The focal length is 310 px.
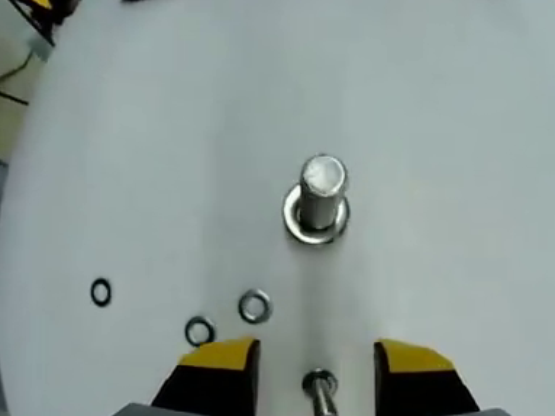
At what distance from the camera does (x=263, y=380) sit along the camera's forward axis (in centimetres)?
15.0

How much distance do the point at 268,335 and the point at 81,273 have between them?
13.1 centimetres

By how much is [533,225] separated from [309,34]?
0.227 m

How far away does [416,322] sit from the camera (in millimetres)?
153

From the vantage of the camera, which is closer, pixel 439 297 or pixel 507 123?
pixel 439 297

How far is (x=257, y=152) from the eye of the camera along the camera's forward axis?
0.626 feet

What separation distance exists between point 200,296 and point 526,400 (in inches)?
9.03

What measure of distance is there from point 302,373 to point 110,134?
209 mm

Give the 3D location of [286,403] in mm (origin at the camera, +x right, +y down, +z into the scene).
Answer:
(3, 107, 145)

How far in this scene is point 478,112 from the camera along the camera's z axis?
192mm

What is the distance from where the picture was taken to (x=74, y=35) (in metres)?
0.257

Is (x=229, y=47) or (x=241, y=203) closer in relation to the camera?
(x=241, y=203)

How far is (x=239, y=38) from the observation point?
224mm

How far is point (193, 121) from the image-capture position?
202 millimetres

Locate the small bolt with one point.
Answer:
[322, 397]

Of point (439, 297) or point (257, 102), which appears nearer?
point (439, 297)

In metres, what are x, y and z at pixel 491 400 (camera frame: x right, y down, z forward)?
(0.132, 0.123, 0.131)

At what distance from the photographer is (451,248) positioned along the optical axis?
164 mm
